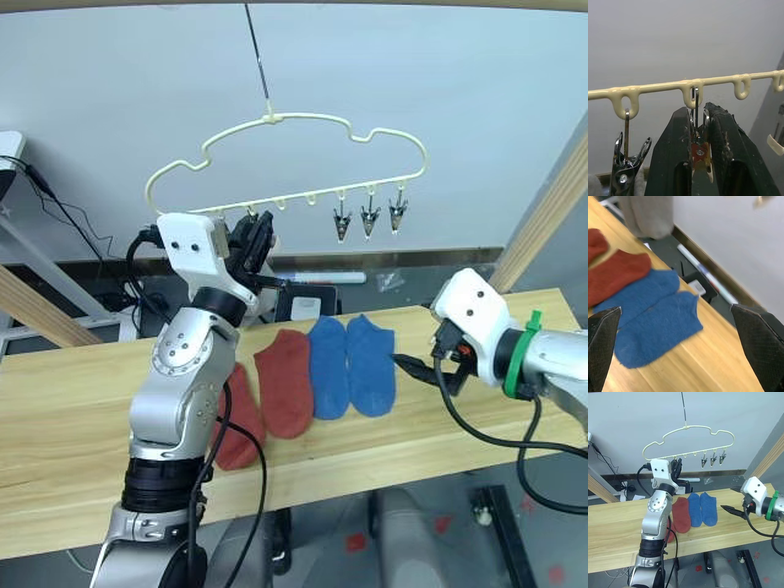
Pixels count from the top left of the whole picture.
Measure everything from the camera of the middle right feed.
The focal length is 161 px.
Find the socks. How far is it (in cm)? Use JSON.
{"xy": [655, 326], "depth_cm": 27.2}
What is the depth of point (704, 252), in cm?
114.1
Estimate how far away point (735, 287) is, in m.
1.078
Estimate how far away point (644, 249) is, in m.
0.361
